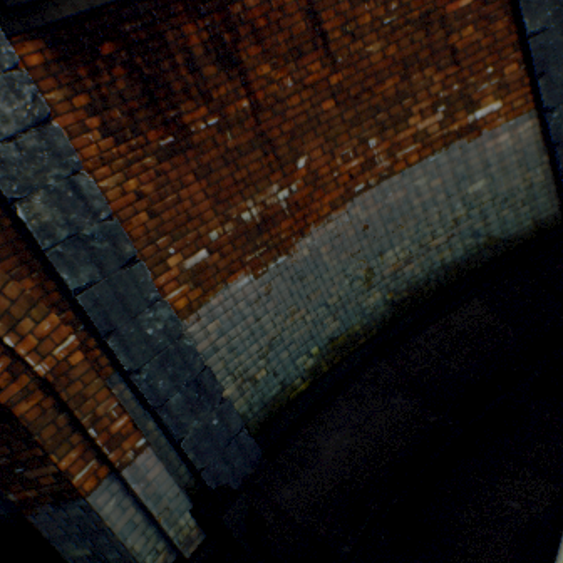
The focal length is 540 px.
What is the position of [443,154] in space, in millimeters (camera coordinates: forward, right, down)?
(6399, 1875, -1400)

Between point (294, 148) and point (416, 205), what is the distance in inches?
64.4

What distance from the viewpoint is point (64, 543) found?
467cm

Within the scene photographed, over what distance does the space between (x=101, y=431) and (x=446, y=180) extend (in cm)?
468

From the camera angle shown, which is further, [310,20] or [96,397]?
[310,20]

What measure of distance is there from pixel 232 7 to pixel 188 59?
0.67 m

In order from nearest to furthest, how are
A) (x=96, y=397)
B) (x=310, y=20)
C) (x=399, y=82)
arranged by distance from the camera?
(x=96, y=397), (x=310, y=20), (x=399, y=82)

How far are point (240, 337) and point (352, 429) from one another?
5.10ft

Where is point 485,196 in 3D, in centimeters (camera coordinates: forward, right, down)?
(661, 247, -97)

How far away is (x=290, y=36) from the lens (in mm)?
5711

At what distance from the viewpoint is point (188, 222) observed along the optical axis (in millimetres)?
5237

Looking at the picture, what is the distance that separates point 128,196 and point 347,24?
9.52ft

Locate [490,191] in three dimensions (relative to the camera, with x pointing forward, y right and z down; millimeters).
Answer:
(6604, 2527, -1030)

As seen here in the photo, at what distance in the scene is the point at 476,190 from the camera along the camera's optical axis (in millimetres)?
6571

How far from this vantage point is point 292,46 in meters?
5.73

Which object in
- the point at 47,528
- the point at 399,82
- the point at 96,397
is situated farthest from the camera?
the point at 399,82

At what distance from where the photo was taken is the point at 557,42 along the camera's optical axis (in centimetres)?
610

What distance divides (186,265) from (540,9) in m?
4.56

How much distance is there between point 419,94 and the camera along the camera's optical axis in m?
6.21

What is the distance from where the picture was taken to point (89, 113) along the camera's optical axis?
4.79 metres

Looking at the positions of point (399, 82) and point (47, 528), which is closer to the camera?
point (47, 528)

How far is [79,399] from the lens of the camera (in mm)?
4247

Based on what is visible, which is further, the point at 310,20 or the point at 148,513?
the point at 310,20
